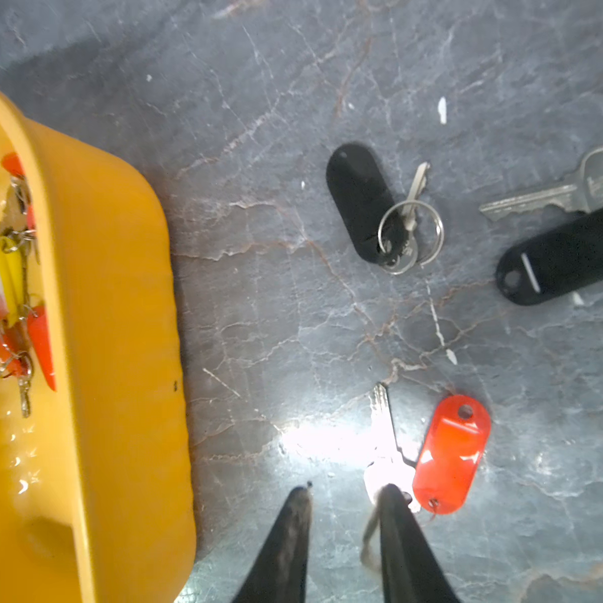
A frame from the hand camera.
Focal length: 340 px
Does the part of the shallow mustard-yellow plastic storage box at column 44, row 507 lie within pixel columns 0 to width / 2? yes
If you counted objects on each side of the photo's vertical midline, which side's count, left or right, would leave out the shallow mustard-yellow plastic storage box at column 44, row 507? right
